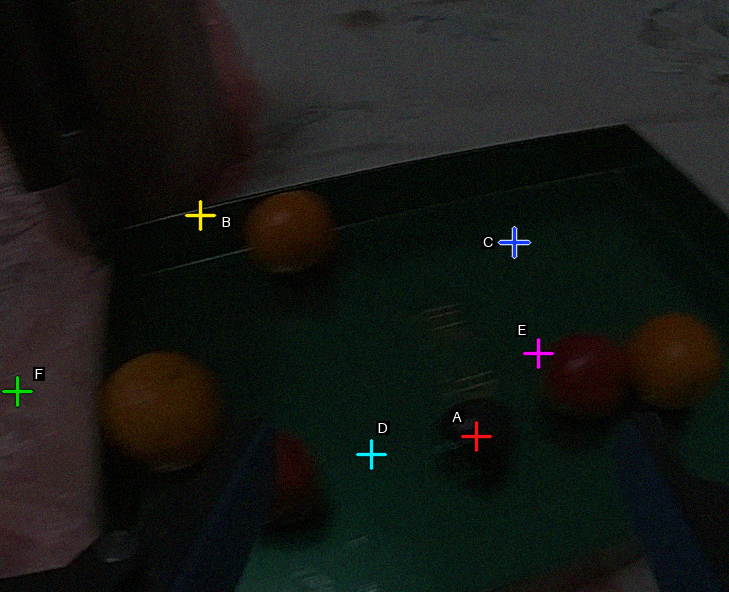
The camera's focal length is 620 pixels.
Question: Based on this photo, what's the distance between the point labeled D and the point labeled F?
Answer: ~172 millimetres.

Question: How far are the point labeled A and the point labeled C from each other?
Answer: ~132 millimetres.

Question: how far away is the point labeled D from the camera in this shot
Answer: ~229 millimetres.

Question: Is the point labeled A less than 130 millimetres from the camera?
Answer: No.

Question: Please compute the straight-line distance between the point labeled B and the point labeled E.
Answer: ~177 millimetres.

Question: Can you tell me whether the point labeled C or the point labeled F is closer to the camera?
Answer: The point labeled F.

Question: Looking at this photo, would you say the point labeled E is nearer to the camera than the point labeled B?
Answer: Yes.

